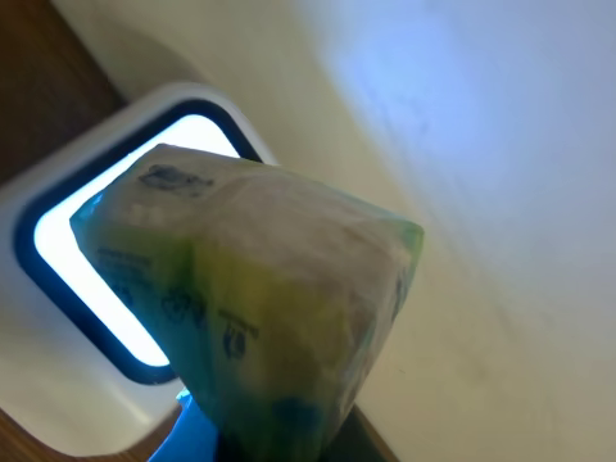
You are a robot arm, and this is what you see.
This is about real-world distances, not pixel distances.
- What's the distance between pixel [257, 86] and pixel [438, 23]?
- Approx. 8.5 centimetres.
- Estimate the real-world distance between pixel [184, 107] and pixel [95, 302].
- Approx. 7.5 centimetres.
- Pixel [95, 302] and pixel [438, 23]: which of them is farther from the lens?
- Pixel [438, 23].
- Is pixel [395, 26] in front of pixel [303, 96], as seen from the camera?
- Yes.
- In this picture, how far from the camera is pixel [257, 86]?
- Approx. 20.0 centimetres.
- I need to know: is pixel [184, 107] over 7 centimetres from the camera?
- Yes.
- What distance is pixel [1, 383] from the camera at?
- Approx. 13.4 centimetres.
